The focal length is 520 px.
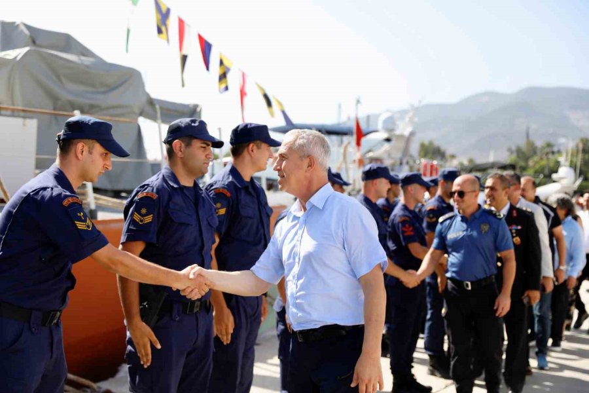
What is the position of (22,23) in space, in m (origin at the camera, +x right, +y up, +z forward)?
(-3.93, 2.49, 7.46)

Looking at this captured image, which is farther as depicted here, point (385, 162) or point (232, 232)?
point (385, 162)

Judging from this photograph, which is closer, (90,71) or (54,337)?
(54,337)

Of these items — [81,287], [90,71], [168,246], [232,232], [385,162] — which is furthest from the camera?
[385,162]

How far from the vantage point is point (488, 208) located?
411 centimetres

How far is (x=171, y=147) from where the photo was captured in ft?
10.2

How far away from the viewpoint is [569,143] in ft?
190

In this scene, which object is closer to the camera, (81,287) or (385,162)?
(81,287)

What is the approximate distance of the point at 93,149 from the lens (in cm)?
248

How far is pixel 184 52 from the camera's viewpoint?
6.86m

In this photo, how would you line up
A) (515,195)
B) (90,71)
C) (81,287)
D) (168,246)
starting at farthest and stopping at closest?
1. (90,71)
2. (515,195)
3. (81,287)
4. (168,246)

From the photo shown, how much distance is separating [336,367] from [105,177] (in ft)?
19.4

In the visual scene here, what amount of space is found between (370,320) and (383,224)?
2712 mm

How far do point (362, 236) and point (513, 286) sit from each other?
10.2ft

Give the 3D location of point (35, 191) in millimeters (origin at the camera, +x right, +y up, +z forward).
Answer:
(-1134, 21, 2256)

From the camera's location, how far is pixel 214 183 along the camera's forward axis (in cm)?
357

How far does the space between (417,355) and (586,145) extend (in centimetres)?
6508

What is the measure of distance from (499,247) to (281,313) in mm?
1780

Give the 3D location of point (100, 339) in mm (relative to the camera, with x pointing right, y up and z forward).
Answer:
(-1680, -1238, 4469)

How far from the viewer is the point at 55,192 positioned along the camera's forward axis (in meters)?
2.25

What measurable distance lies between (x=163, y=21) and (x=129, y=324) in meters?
4.79

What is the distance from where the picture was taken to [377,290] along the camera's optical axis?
2150 millimetres

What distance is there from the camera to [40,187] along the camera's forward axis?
2273 mm
